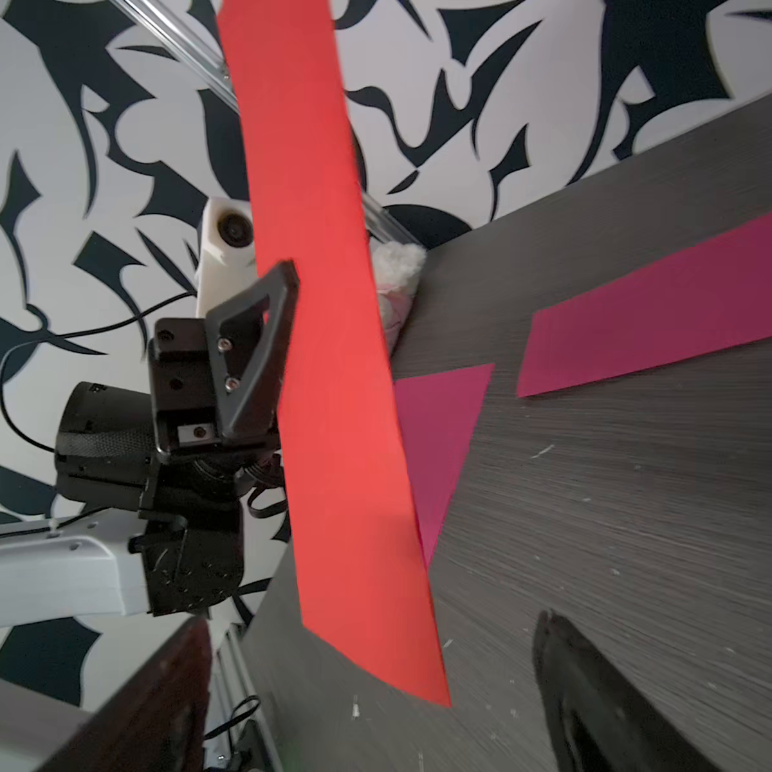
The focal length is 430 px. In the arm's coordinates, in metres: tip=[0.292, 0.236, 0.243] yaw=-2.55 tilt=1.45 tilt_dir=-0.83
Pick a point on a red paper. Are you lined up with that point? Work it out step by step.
Red paper: at (756, 282)
Where the gripper would land if lowered vertically: below the image
Gap right in the image ≈ 0.141 m
Gap up in the image ≈ 0.234 m
Image right, in the arm's axes = (cos(yaw), sin(yaw)) = (cos(-2.55), sin(-2.55)) = (-0.830, -0.558)
Image up, in the arm's axes = (-sin(yaw), cos(yaw)) = (0.558, -0.830)
Move = gap right * image right + gap up * image up = 0.141 * (-0.830, -0.558) + 0.234 * (0.558, -0.830) = (0.014, -0.273) m
New position = tip + move = (0.292, 0.236) + (0.014, -0.273) = (0.306, -0.037) m
Distance to move = sqrt(0.014^2 + (-0.273)^2) = 0.273 m
Lined up (within 0.02 m)? 0.273 >= 0.02, so no
